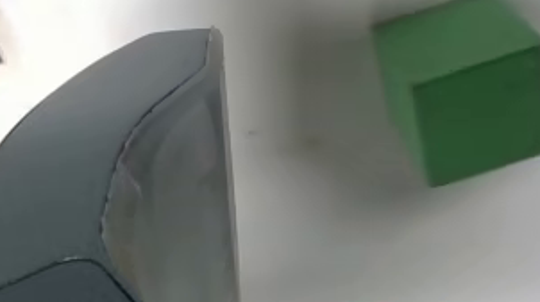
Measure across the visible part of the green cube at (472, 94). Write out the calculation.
Physical size: about 5.4 cm
Edge pixels: (443, 3), (495, 167)
Apparent size = sqrt((495 - 443)^2 + (167 - 3)^2) = 172 px
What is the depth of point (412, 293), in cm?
29.9
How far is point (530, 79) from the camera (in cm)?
19.9
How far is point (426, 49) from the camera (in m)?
0.210
